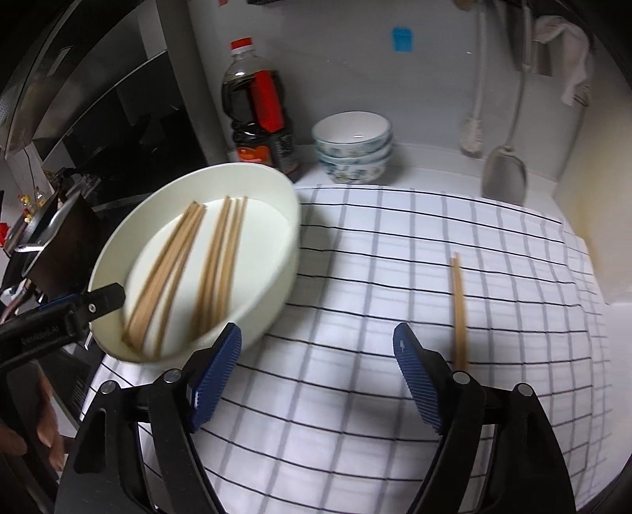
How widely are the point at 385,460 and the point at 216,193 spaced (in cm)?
40.7

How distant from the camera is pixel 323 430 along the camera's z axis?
18.0 cm

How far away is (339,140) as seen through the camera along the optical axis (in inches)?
12.22

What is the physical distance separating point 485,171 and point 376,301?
0.943ft

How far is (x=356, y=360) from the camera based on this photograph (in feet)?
0.715

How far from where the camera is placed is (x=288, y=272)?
21.7cm

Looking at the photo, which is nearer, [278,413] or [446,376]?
[446,376]

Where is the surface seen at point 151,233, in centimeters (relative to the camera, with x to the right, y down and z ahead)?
(-27.0, -5.9, 32.7)

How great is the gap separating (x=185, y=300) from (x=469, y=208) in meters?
0.397

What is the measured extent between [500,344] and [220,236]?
1.187 feet

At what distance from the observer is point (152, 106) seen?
0.292 meters

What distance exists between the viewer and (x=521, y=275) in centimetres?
24.1

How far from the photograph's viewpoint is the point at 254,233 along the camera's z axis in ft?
0.984

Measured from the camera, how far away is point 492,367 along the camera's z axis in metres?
0.188

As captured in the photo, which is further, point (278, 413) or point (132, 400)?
point (278, 413)

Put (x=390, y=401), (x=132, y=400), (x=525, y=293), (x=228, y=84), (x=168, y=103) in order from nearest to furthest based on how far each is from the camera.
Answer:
(x=132, y=400) → (x=390, y=401) → (x=525, y=293) → (x=228, y=84) → (x=168, y=103)

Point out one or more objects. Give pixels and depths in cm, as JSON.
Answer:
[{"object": "white utensil", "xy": [476, 119], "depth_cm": 28.8}]

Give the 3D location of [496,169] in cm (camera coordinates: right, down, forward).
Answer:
(27.7, -15.5, 27.7)
